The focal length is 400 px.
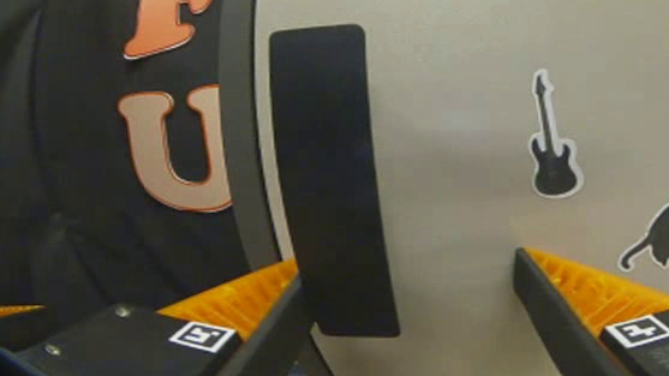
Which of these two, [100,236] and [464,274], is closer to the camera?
[464,274]

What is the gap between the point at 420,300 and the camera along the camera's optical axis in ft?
0.535

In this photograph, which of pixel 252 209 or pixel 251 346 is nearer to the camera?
pixel 251 346

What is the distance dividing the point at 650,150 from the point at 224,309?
18.7 cm

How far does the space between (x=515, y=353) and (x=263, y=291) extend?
12.9 centimetres

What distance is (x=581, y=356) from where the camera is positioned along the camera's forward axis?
0.073 meters

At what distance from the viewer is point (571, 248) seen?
147mm

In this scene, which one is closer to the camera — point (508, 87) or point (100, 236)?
point (508, 87)

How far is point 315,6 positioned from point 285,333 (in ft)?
0.473

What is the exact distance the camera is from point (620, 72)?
0.423 ft

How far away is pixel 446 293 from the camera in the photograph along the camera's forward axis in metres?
0.161

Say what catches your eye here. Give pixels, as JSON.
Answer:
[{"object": "dark handle", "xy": [332, 180]}]

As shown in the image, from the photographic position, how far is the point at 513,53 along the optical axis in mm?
138

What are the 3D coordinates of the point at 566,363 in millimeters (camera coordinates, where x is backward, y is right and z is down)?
(-83, 58, 60)

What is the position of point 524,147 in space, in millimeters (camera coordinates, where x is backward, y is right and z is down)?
(-144, 78, -17)

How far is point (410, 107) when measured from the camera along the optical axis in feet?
0.489

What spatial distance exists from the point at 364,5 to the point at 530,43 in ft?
0.247

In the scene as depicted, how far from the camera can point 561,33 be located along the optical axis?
0.132 m
